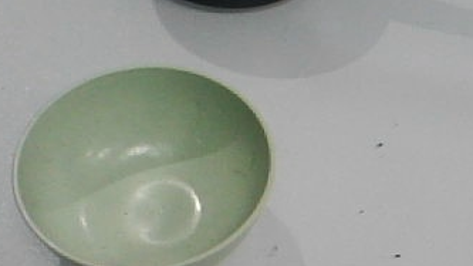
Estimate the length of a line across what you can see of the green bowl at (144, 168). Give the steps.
Real size ≈ 13.5 cm
Edges: (14, 169), (270, 169)
Apparent size = 270 - 14 = 256 px
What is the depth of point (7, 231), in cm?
40.4
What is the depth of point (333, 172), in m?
0.438
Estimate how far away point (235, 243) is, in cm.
34.9
